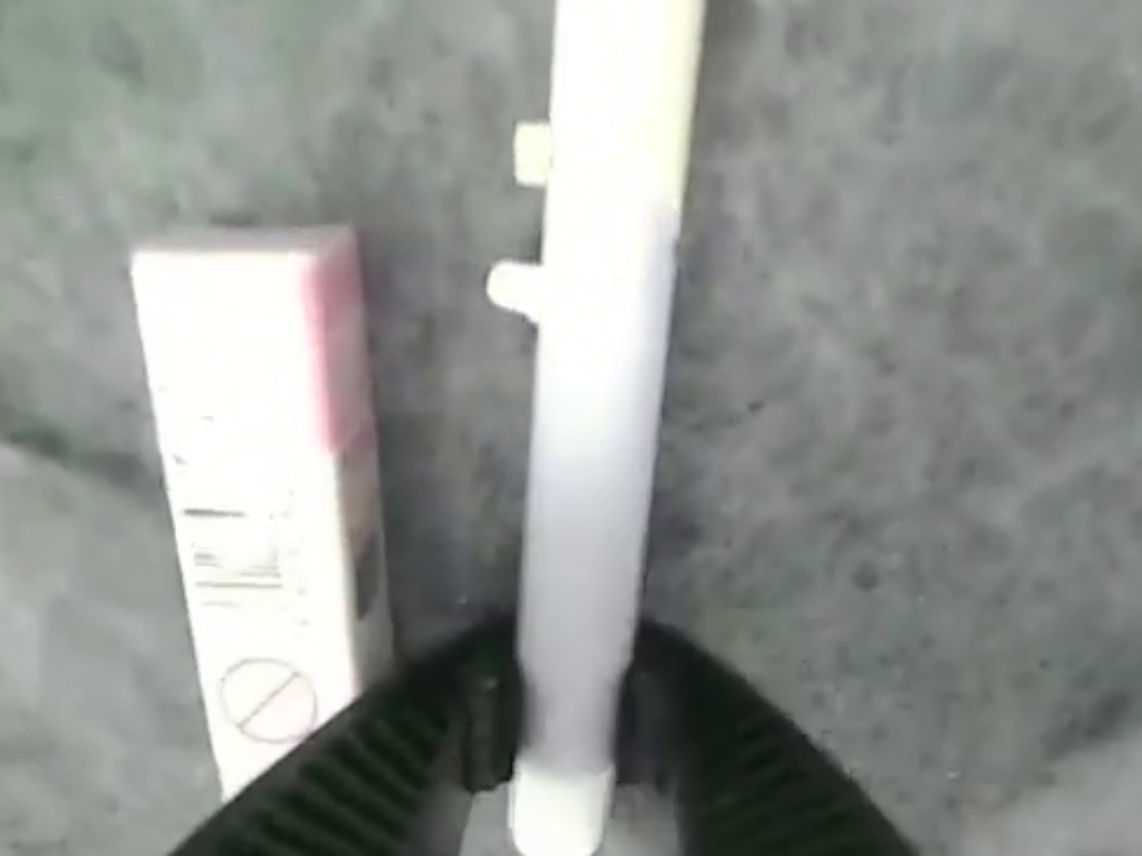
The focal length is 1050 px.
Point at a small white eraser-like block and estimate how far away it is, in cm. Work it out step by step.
Pixel: (251, 314)
Opposite edges: (174, 521), (377, 490)
Apparent span = √((377 - 174)² + (521 - 490)²) = 205 px
Real span ≈ 1.9 cm
Depth = focal length · real span / apparent span = 1050 · 1.9 / 205 = 9.7 cm
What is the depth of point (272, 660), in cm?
10.2
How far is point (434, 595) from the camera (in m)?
0.116
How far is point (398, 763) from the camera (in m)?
0.099
